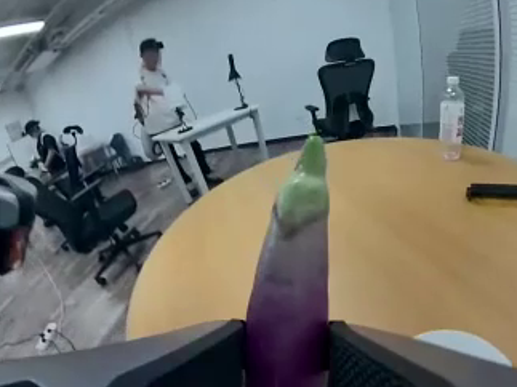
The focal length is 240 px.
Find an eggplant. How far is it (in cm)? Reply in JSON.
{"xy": [292, 330], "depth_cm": 10.3}
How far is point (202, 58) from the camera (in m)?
2.891
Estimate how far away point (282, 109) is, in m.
3.105
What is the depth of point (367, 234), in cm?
41.9
